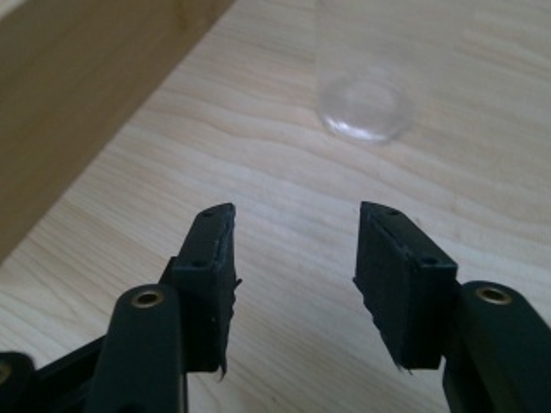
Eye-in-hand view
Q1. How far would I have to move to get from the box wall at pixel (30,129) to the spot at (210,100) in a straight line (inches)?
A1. About 3.4 in, straight-line.

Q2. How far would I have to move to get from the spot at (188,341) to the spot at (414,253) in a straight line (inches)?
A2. About 1.9 in, straight-line.

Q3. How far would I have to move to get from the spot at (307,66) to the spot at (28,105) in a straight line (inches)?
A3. About 5.4 in, straight-line.

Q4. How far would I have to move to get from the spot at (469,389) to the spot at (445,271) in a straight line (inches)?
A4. About 0.8 in, straight-line.

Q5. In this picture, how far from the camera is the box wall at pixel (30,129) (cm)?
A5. It's about 14.2 cm away.

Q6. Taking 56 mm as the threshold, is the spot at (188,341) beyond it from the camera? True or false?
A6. true

